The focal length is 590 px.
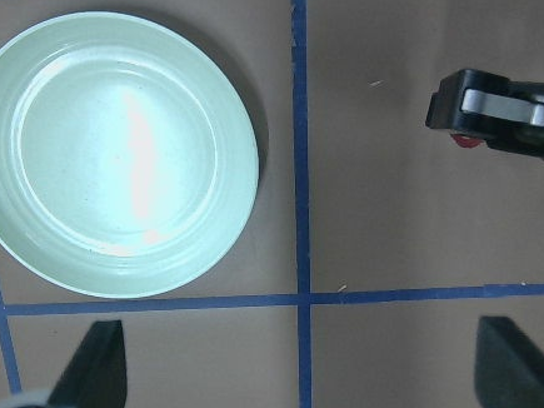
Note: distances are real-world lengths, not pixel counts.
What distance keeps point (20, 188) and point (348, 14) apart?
0.256m

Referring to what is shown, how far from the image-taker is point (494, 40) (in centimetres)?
38.8

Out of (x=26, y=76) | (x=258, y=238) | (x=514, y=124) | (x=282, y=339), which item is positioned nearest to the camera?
(x=514, y=124)

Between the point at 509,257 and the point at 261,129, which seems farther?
the point at 509,257

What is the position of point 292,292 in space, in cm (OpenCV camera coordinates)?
(1.5, 6.8, 45.4)

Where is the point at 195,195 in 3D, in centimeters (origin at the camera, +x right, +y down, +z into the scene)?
(-5.4, -0.6, 41.6)

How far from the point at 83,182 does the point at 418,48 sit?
0.249 meters

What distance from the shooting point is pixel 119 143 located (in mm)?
404

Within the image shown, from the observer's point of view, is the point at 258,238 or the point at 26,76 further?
the point at 258,238

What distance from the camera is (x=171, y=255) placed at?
0.426 metres

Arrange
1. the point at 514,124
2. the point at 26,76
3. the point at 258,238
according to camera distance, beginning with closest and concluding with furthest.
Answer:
the point at 514,124, the point at 26,76, the point at 258,238

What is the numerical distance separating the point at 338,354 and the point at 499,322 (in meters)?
0.347

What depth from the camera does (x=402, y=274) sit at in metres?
0.449

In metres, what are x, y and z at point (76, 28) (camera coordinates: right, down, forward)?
(-0.123, -0.111, 0.364)

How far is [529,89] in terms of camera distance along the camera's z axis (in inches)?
10.14

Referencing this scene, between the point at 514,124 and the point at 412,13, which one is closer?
the point at 514,124

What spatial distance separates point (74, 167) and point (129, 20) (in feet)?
0.370

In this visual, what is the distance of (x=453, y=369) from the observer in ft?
1.579

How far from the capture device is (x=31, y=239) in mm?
417

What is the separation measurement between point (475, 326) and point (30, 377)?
0.362m

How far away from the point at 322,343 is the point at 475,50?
247 mm

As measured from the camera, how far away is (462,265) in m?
0.447

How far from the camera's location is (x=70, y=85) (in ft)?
1.270
